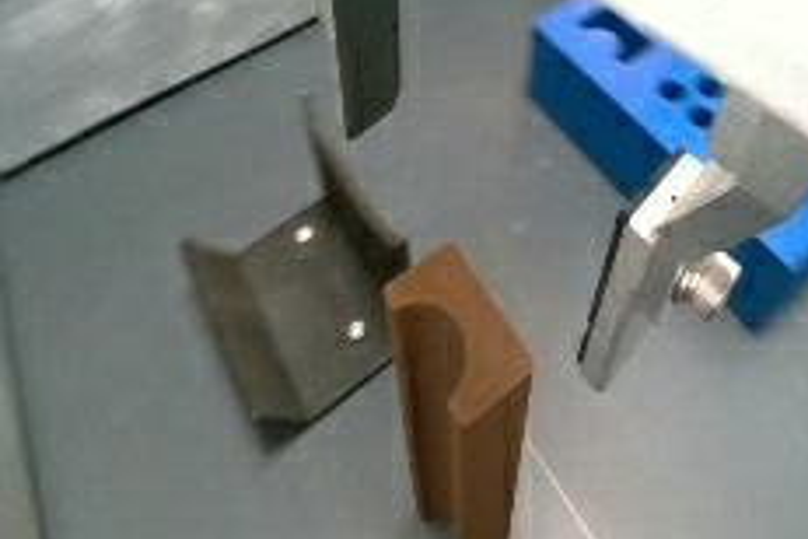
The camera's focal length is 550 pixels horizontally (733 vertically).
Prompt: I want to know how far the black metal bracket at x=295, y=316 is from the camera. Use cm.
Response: around 35.9 cm

